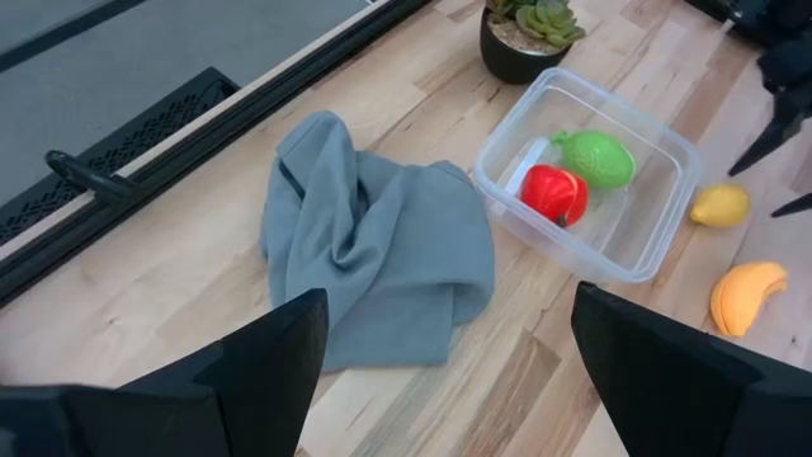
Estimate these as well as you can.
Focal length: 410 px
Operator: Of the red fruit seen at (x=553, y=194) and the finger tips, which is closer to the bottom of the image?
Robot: The finger tips are nearer the bottom of the image than the red fruit seen at (x=553, y=194).
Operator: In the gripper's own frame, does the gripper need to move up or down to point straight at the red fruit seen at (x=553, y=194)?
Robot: It's down.
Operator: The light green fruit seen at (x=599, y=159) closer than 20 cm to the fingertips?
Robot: no
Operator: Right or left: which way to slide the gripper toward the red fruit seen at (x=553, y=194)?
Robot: Should be right.
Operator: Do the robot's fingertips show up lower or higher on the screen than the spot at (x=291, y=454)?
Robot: In the camera image, the robot's fingertips appear higher than the spot at (x=291, y=454).
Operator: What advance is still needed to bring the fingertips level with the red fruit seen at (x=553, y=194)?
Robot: Close to 0.246 m.
